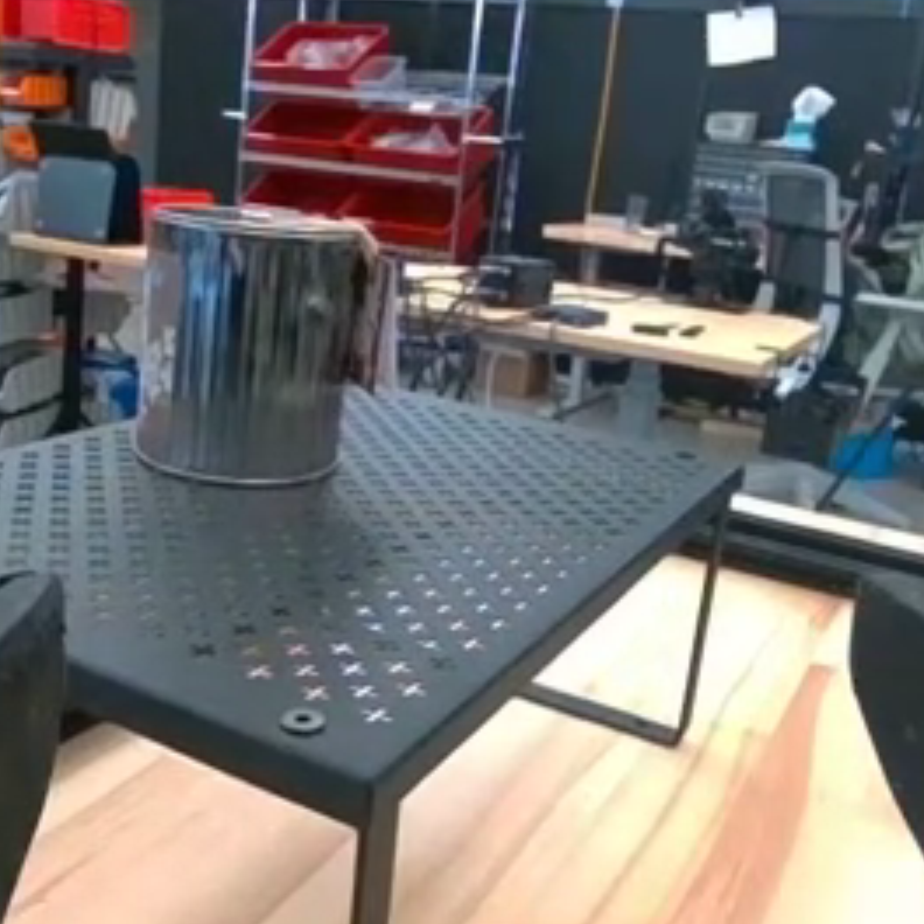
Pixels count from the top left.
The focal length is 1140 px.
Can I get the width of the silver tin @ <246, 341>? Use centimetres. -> About 7.0 cm.
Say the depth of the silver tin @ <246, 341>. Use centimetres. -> About 38.7 cm.
